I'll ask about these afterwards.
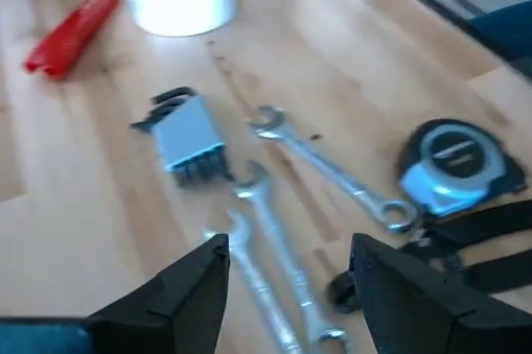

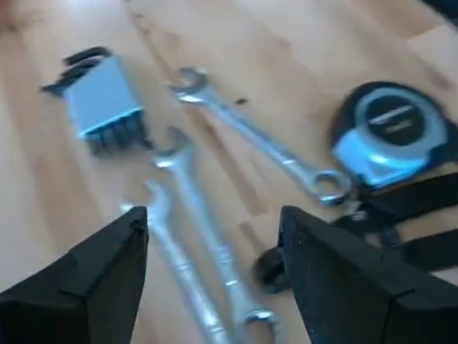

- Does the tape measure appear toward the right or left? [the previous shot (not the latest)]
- Right
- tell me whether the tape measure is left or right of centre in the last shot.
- Right
